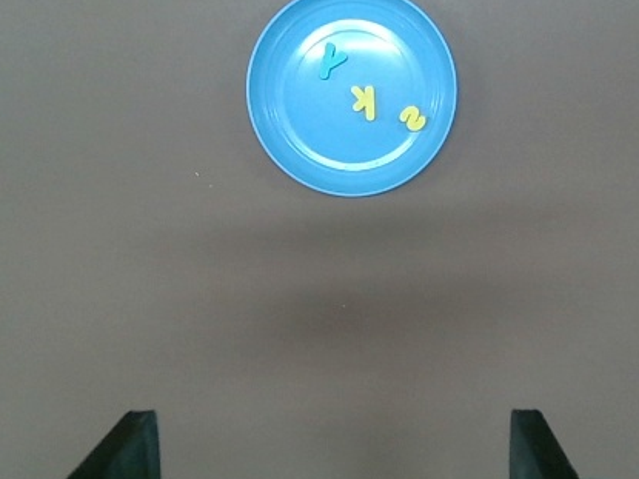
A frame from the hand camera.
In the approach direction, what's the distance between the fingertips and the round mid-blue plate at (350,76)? Close to 16.6 in.
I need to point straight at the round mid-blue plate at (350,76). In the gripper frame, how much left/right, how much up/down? You'd move 0.5 in to the left and 5.6 in up.
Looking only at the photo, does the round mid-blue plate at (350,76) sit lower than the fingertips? No.
